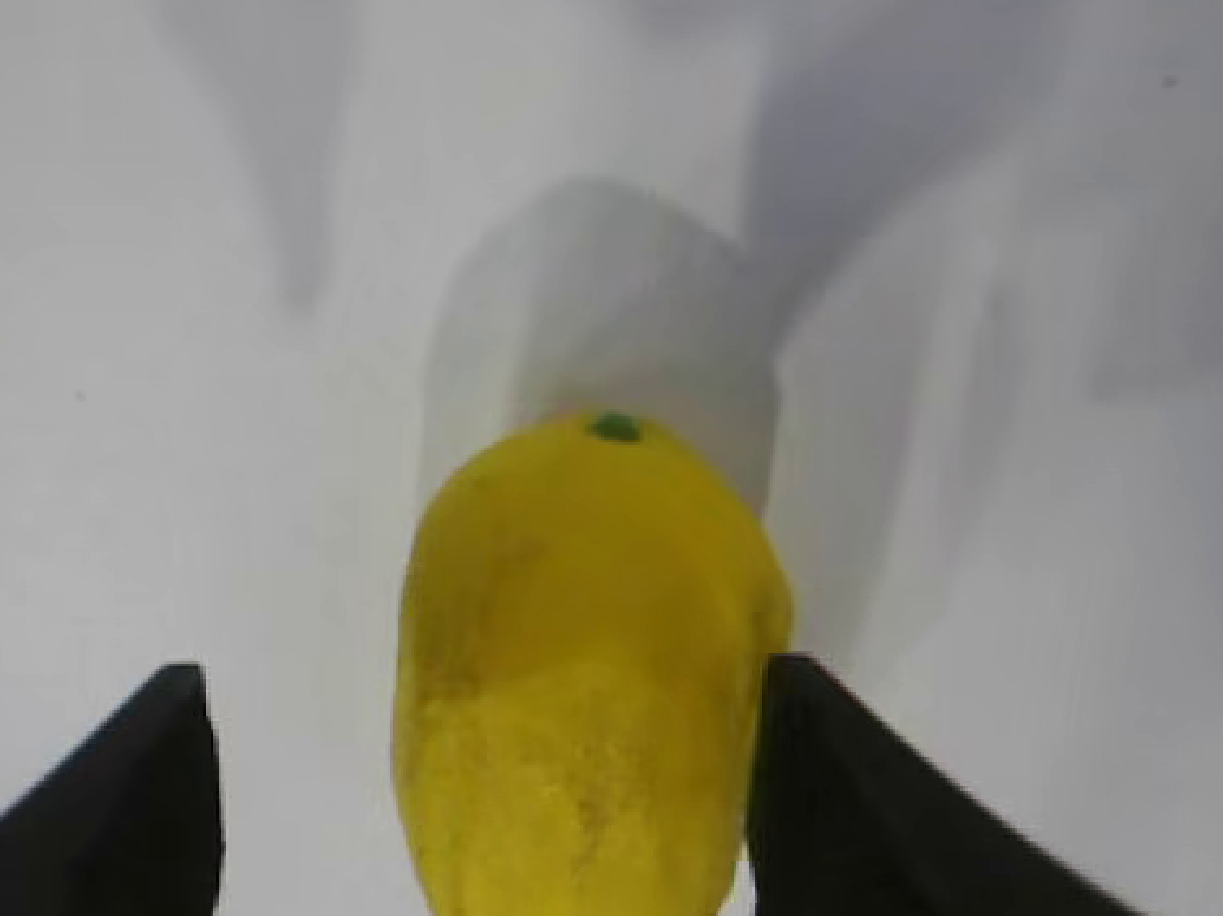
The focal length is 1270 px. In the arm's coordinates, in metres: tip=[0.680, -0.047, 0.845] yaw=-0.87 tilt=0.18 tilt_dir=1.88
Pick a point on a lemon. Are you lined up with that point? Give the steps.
Lemon: at (594, 607)
Where the gripper would land: (487, 702)
Gap right in the picture: about 0.010 m
Gap up in the picture: about 0.011 m
Picture right, in the arm's axes = (cos(yaw), sin(yaw)) = (cos(-0.87), sin(-0.87)) = (0.645, -0.764)
Picture up, in the arm's axes = (-sin(yaw), cos(yaw)) = (0.764, 0.645)
Move = gap right * picture right + gap up * picture up = 0.010 * (0.645, -0.764) + 0.011 * (0.764, 0.645) = (0.015, -0.001) m
Target = tip + move = (0.680, -0.047) + (0.015, -0.001) = (0.695, -0.048) m
Distance to move = sqrt(0.015^2 + (-0.001)^2) = 0.015 m
Lined up (within 0.02 m)? 0.015 < 0.02, so yes
